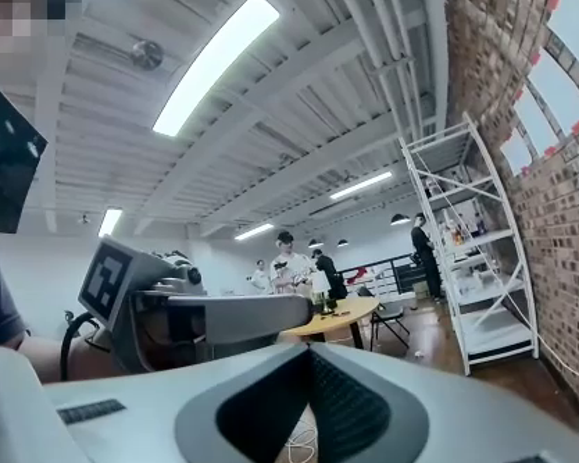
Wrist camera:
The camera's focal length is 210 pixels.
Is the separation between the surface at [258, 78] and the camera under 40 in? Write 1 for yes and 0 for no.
0
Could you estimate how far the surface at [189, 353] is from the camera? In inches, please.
5.7
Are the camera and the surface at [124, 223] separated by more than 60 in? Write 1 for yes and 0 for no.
1
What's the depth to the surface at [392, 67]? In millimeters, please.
1311
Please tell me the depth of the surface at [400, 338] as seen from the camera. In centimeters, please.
196.2
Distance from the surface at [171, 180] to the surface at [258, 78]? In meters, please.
1.831
